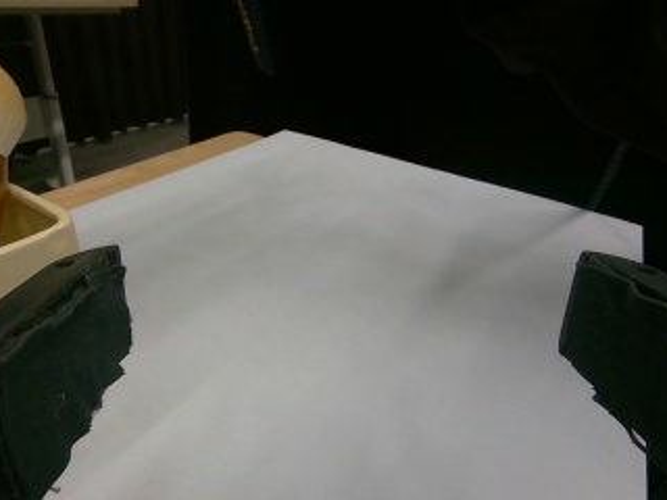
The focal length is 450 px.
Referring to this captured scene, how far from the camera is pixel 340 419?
0.861 feet

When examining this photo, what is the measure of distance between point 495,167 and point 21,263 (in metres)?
0.886

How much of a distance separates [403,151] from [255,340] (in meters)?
0.854

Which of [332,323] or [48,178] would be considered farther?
[48,178]

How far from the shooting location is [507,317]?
36.5 centimetres

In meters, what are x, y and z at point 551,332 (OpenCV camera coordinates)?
(0.165, 0.063, 0.357)

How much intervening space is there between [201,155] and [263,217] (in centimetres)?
24.4

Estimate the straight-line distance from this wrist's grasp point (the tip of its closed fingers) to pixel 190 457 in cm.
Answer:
17.3

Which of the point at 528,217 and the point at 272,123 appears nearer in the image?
the point at 528,217

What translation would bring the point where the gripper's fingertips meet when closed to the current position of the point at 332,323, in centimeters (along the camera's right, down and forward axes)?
(-0.4, 4.8, 22.1)

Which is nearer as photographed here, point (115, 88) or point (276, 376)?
point (276, 376)

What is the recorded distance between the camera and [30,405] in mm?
60

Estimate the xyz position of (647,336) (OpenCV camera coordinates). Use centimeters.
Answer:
(4.9, 1.4, 7.4)

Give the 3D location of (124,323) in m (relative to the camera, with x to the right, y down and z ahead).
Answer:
(-0.043, 0.015, 0.088)

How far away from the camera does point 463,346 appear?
330mm

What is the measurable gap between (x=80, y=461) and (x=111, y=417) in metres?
0.028

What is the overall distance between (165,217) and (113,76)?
213.7 cm

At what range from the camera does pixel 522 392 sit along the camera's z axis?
300 millimetres

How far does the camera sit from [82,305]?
73 millimetres

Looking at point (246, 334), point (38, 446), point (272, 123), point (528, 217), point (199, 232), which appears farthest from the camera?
point (272, 123)

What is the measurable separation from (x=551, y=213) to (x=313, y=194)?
27.8 centimetres

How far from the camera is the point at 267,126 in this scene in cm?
137.1

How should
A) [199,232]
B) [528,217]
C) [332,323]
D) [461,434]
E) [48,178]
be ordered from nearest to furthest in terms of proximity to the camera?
[461,434] → [332,323] → [199,232] → [528,217] → [48,178]

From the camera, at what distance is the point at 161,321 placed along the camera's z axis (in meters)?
0.313

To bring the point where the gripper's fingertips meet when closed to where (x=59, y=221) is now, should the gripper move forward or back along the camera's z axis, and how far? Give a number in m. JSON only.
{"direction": "forward", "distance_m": 0.094}

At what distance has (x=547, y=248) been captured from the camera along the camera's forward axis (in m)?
0.471

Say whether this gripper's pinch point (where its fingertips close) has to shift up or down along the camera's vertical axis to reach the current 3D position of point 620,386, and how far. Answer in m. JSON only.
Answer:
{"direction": "down", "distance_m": 0.017}
